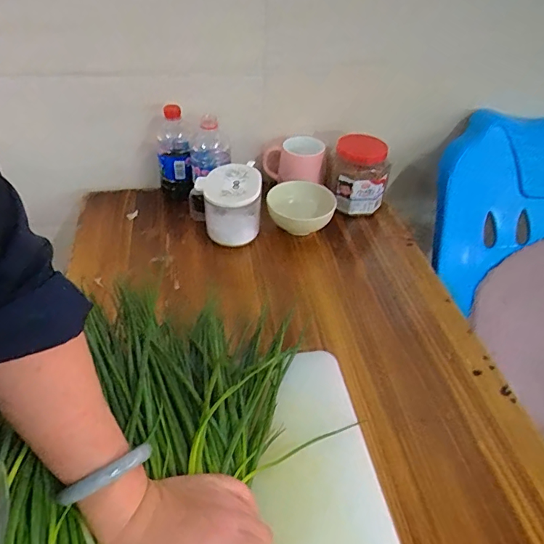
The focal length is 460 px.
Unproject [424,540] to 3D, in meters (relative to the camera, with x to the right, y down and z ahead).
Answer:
(0.149, 0.263, 0.444)

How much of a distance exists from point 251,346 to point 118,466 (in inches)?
10.61

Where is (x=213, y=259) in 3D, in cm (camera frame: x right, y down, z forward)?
(-9.7, -2.0, 75.7)

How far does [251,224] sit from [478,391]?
1.353 feet

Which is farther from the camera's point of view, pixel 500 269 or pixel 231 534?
pixel 500 269

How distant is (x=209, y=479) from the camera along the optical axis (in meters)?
0.385

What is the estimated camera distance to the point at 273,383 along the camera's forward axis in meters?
0.524

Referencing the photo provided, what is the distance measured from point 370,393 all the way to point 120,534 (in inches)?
13.42

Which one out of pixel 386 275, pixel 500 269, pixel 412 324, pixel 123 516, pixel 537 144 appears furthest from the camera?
pixel 500 269

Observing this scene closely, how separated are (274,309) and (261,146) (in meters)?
0.389

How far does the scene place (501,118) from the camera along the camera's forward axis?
0.895m

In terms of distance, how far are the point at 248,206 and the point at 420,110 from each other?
1.628ft

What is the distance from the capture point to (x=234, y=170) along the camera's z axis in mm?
767

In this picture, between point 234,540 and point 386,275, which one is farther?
point 386,275

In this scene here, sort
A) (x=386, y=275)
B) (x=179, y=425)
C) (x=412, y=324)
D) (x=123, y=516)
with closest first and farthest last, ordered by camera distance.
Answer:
(x=123, y=516), (x=179, y=425), (x=412, y=324), (x=386, y=275)

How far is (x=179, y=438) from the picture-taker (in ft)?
1.408

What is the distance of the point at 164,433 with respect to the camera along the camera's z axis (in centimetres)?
42.9

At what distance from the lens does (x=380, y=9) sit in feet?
1.538

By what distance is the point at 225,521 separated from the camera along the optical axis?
0.346 m

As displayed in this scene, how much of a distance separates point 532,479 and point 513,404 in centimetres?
9.5

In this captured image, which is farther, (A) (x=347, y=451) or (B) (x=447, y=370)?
(B) (x=447, y=370)

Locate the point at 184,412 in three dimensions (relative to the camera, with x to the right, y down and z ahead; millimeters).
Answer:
(-85, 138, 448)

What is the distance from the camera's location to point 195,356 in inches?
20.60
